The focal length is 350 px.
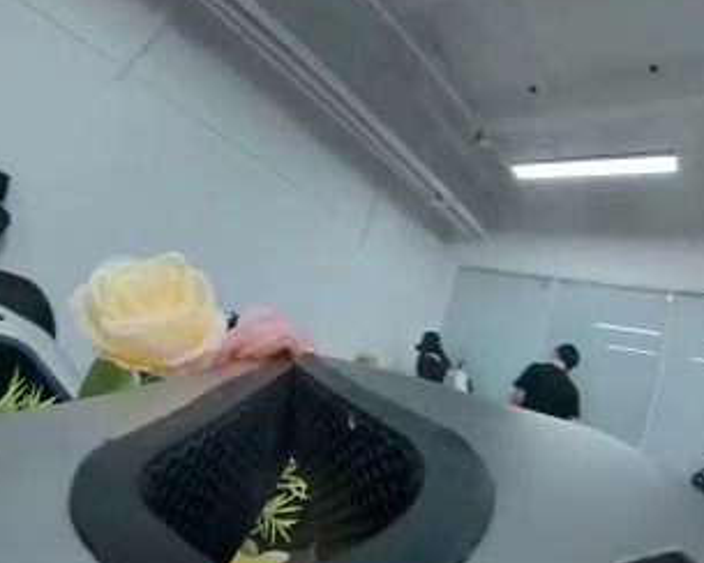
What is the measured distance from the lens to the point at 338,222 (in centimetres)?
314.6

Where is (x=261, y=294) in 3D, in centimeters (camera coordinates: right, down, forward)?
(-70.3, 11.5, 273.0)

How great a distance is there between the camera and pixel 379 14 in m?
2.321

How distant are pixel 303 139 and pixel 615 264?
311.9cm

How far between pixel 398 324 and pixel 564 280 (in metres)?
1.731

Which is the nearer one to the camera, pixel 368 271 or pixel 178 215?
pixel 178 215

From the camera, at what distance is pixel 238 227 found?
2.496 metres

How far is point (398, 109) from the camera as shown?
10.326 ft

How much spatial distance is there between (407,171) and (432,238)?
122.9 centimetres

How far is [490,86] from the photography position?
115.75 inches

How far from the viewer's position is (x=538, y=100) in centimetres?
278.1

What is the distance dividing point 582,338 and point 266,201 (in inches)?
120.05

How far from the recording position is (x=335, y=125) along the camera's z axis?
296.9 centimetres

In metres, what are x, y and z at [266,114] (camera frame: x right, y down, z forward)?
(-0.660, -1.312, 2.466)

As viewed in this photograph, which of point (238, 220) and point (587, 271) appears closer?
point (238, 220)

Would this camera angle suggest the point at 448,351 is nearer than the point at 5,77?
No

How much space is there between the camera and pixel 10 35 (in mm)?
1111
